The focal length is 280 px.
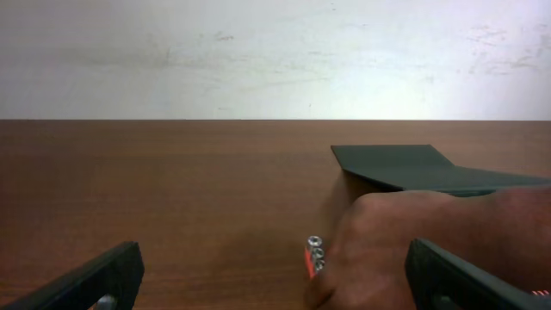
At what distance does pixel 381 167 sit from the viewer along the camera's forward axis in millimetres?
485

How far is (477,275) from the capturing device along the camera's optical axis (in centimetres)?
6.6

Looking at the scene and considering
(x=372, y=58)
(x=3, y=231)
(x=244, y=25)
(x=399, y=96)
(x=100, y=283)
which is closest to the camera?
(x=100, y=283)

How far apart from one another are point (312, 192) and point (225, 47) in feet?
1.11

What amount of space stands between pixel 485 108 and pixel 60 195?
87.6cm

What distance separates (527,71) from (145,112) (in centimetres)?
86.4

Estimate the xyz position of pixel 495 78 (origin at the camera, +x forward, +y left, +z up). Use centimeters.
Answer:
(63.6, -50.2, 17.7)

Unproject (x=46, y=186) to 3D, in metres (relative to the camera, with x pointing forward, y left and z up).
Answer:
(0.399, 0.332, -0.044)

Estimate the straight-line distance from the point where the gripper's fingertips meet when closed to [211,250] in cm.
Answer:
24.5

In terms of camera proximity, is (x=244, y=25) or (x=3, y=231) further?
(x=244, y=25)

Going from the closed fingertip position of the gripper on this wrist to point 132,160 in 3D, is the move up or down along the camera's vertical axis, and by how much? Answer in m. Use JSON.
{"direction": "up", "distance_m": 0.026}

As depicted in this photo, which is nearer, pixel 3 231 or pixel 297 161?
pixel 3 231

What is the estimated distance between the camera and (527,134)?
24.86 inches

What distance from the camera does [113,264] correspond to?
78 mm

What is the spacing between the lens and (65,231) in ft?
1.09

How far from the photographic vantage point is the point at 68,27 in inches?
19.98

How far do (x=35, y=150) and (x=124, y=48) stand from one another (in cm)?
23.9

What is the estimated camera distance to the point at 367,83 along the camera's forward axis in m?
0.62

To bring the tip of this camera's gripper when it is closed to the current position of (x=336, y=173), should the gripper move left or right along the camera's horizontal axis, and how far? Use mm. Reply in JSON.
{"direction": "right", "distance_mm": 99}

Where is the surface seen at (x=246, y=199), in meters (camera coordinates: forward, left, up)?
(0.398, 0.043, -0.062)

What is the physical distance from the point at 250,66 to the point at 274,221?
0.35 m

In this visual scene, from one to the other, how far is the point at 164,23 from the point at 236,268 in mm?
463

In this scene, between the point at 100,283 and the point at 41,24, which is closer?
the point at 100,283

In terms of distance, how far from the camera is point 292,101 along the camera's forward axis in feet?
2.05

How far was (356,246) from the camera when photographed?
0.604ft

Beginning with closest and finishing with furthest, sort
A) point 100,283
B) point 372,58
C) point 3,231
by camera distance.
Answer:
point 100,283 → point 3,231 → point 372,58

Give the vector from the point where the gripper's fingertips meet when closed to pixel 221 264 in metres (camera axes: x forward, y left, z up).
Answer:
(0.204, 0.059, -0.083)
